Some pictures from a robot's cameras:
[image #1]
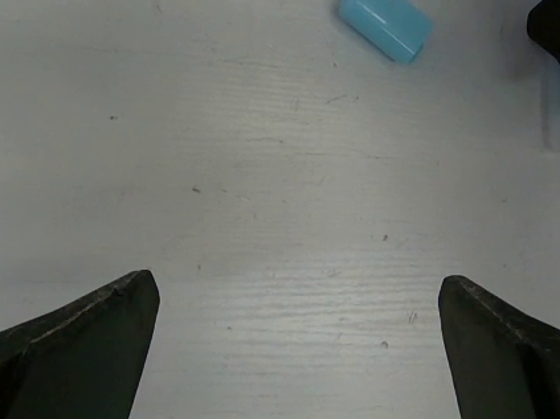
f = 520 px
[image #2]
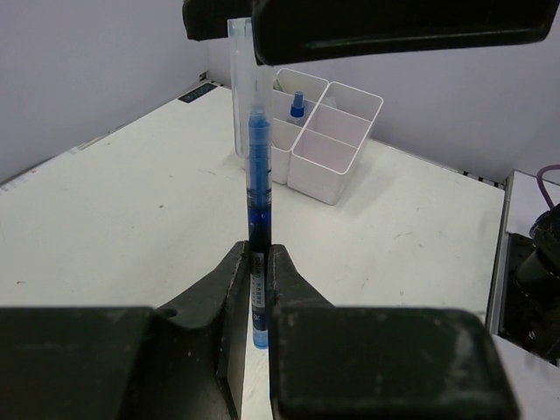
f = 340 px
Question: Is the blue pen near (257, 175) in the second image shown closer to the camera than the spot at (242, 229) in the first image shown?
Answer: yes

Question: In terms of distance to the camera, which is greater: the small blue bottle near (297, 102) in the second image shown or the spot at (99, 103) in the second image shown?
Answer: the spot at (99, 103) in the second image shown

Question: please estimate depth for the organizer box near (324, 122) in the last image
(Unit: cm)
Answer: 58.9 cm

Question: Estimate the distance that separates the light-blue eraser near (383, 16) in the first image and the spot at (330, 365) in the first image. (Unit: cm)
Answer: 16.8 cm

